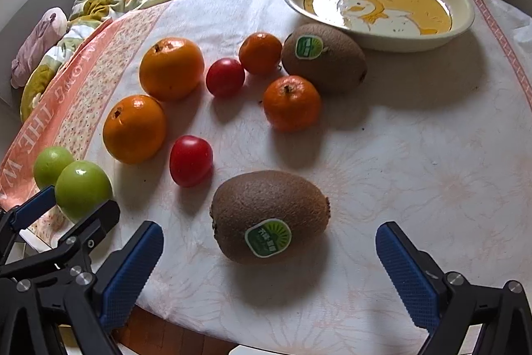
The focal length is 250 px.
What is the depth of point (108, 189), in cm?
17.4
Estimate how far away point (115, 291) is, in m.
0.06
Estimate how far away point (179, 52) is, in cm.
18.8
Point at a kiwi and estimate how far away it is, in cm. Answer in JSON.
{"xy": [267, 216], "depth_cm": 11.3}
